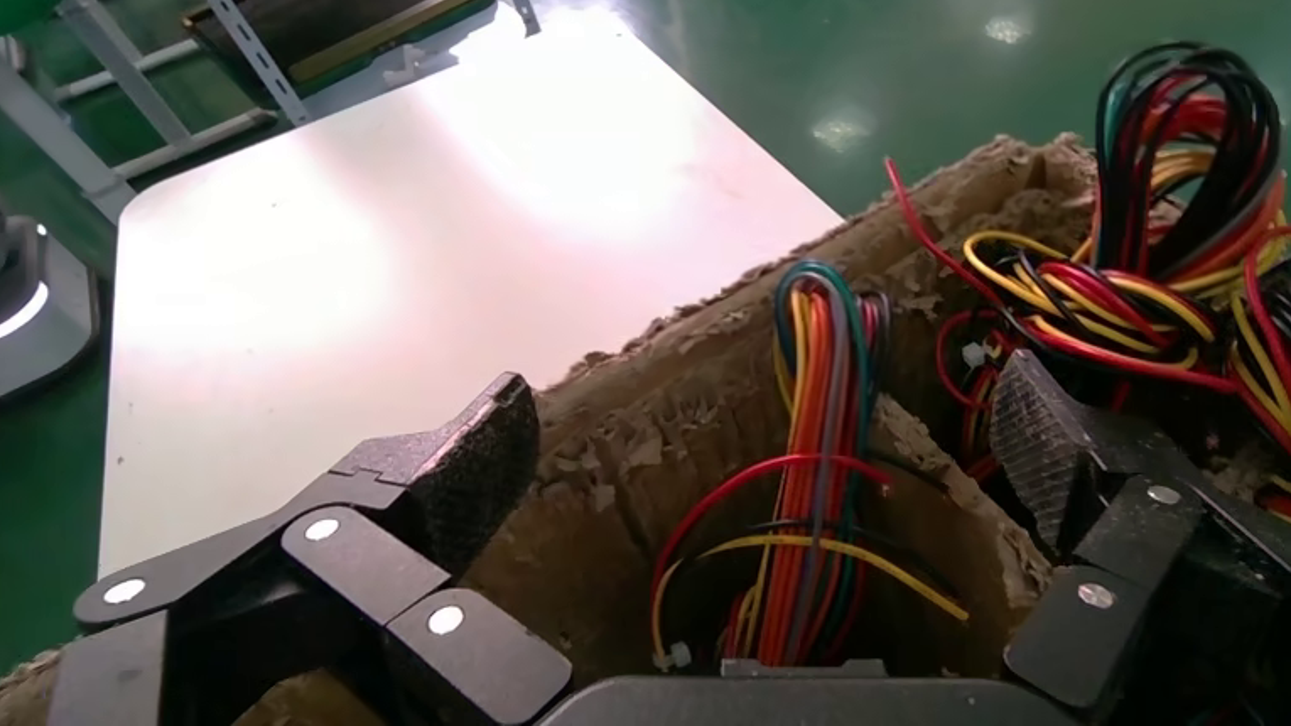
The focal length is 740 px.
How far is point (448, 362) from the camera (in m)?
0.569
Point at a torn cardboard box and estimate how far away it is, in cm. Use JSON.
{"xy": [669, 404], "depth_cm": 17.8}
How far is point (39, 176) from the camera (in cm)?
219.7
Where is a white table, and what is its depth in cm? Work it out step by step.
Location: (414, 252)
Edge pixels: (108, 415), (704, 98)
Size in the image = sqrt((704 - 108)^2 + (415 - 98)^2) = 675 px
Actual size: about 59.4 cm
Depth = focal length * actual size / size in the image = 740 * 59.4 / 675 = 65.1 cm
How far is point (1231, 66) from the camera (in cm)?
13.3
